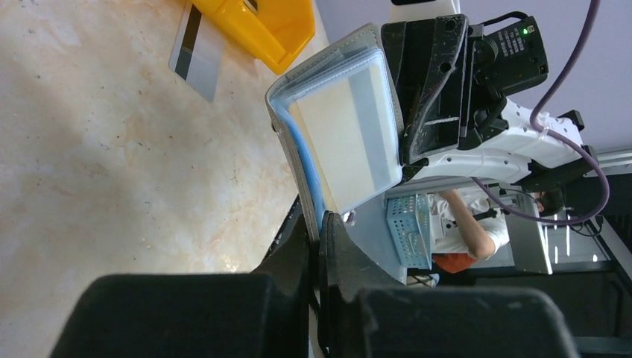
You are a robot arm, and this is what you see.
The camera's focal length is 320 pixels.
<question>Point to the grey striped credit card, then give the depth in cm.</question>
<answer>x=195, y=52, 30.1 cm</answer>
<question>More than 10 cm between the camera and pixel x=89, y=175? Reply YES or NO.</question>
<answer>YES</answer>
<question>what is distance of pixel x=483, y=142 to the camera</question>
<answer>39.7 cm</answer>
